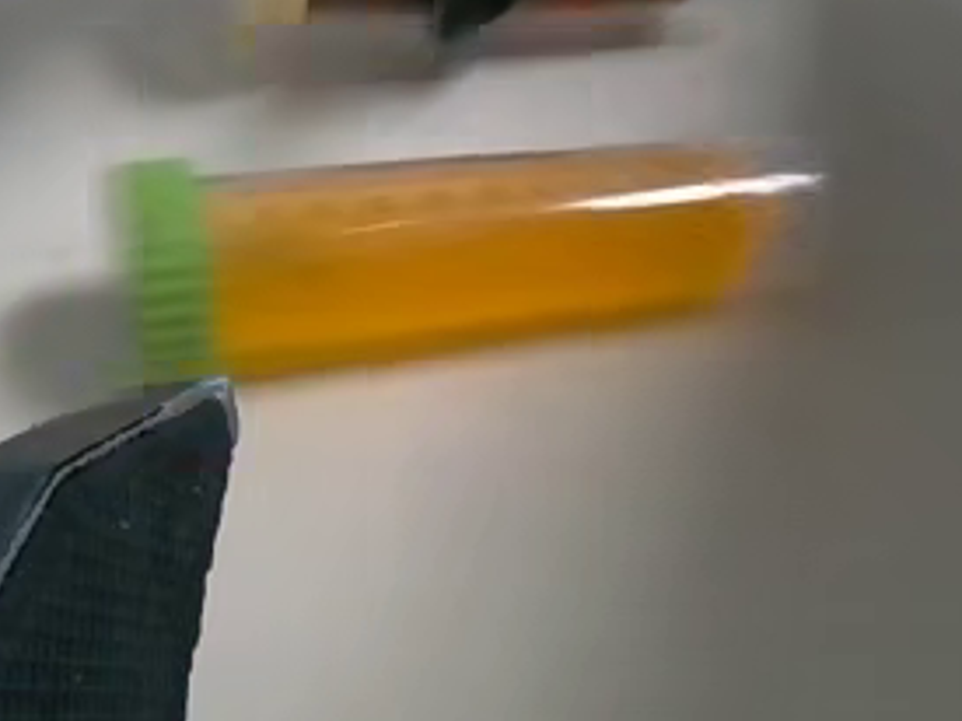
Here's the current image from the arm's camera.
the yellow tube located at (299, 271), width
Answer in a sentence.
The true width of the yellow tube located at (299, 271) is 0.030 metres.
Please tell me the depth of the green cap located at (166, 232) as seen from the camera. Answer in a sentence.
The camera sees the green cap located at (166, 232) at a depth of 0.199 metres.
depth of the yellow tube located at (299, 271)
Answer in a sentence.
The distance from the camera to the yellow tube located at (299, 271) is 0.209 metres.
